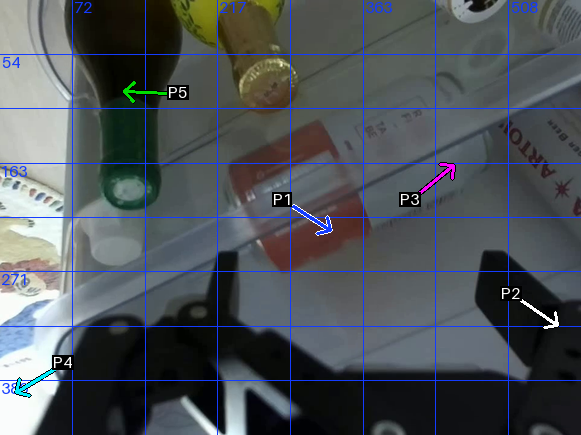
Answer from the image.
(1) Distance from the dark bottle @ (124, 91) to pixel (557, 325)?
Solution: ~21.4 cm.
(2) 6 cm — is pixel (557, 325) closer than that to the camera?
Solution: No.
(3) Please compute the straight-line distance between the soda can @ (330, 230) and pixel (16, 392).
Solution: ~268.5 cm.
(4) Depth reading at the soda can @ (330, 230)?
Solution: ~20.4 cm.
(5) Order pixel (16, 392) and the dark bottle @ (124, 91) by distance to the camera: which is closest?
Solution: The dark bottle @ (124, 91).
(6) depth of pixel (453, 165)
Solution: ~21.1 cm.
